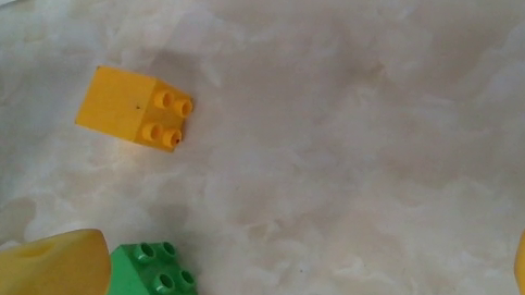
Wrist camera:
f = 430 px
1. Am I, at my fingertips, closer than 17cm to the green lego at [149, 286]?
Yep.
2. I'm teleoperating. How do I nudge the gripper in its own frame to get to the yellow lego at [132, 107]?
Left by 8.4cm / down by 2.2cm / forward by 10.9cm.
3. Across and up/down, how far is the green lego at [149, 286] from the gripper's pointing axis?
Left by 6.6cm / down by 7.6cm.
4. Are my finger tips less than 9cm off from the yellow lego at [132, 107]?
Nope.
